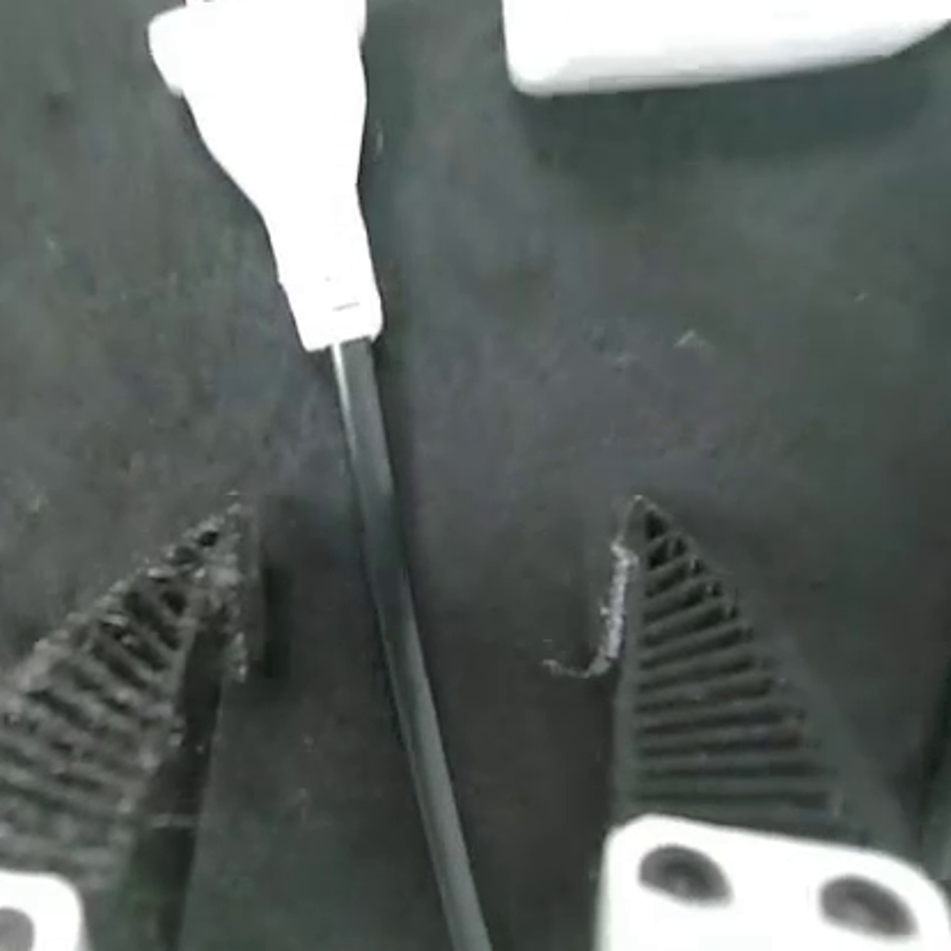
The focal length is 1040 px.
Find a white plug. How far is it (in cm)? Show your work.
Pixel: (264, 60)
Edges: (192, 116), (366, 107)
Size in the image = √((366 - 192)² + (116 - 107)²) = 174 px
Actual size ≈ 2.0 cm
Distance from the camera = focal length × actual size / size in the image = 1040 × 2.0 / 174 = 12.0 cm
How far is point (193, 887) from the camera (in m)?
0.129
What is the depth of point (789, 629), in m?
0.128
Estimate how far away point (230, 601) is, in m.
0.111
